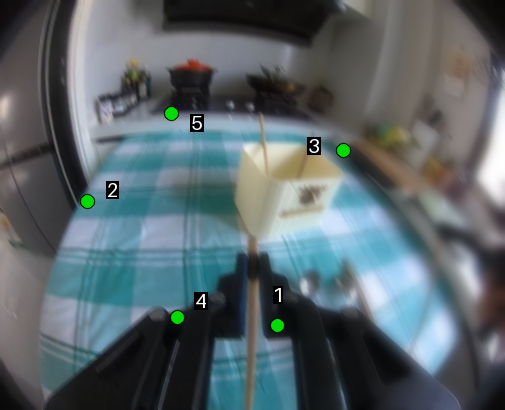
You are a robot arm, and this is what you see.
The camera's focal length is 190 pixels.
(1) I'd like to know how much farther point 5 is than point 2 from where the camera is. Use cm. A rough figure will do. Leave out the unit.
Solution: 32
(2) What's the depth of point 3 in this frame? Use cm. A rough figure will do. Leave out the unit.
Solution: 72
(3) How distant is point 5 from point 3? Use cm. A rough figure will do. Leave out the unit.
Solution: 71
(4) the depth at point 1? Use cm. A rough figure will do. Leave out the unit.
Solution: 6
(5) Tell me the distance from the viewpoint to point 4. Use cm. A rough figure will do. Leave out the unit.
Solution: 7
